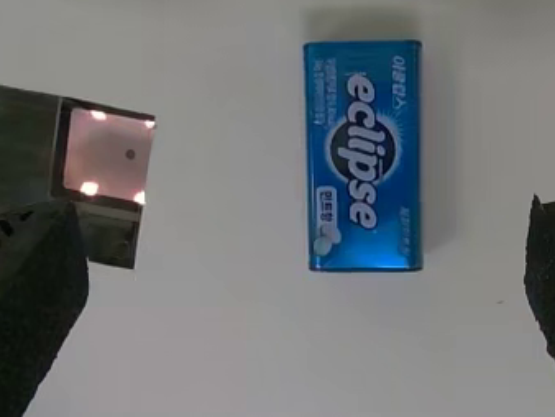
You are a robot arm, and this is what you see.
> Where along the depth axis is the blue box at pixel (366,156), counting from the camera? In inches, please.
Approximately 8.2 inches.
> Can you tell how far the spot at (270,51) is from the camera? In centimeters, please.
Somewhere near 23.3 centimeters.
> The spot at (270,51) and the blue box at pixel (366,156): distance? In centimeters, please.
Somewhere around 5.6 centimeters.
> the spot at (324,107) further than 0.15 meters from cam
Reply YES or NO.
YES.
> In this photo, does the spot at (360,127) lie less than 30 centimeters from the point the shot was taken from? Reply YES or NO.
YES.
